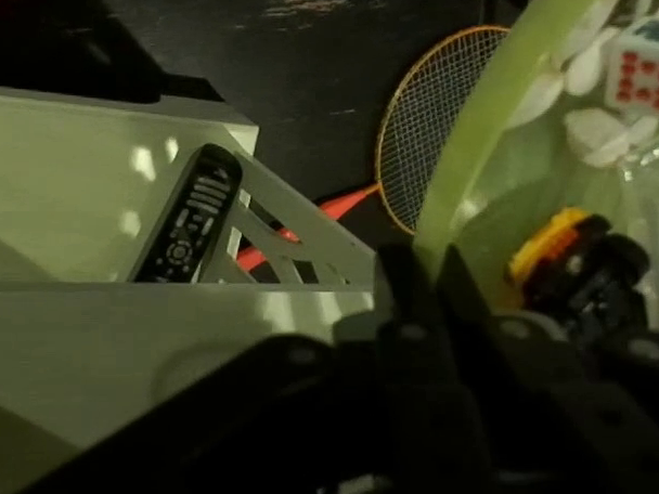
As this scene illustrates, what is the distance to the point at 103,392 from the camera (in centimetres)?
46.5

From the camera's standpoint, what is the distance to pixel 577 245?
0.18 m

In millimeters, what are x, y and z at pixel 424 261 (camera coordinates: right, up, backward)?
(19, -3, -162)

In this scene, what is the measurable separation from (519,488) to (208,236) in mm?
690

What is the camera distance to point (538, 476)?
0.10 meters

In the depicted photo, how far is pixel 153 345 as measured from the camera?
0.47 m

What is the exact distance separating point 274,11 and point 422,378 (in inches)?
30.90

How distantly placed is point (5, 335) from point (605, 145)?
347 mm

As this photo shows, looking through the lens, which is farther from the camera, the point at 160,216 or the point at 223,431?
the point at 160,216

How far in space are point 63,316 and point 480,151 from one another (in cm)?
33.7

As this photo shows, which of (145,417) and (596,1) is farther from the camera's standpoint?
(596,1)

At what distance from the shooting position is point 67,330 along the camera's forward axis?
1.441ft

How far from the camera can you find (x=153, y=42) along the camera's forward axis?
31.19 inches

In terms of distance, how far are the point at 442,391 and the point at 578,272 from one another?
3.25 inches

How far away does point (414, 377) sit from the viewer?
11.5 cm

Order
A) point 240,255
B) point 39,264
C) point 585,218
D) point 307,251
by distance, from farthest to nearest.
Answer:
point 240,255, point 39,264, point 307,251, point 585,218

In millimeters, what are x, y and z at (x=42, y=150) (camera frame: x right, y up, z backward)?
(-259, 88, -699)

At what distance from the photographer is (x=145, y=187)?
0.76m

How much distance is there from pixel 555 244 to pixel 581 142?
0.02 m

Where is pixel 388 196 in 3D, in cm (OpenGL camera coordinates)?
(7.5, 6.5, -102.6)

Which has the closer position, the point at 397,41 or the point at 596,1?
the point at 596,1

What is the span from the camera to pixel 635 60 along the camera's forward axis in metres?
0.17

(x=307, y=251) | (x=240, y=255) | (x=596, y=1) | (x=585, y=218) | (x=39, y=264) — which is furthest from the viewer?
(x=240, y=255)
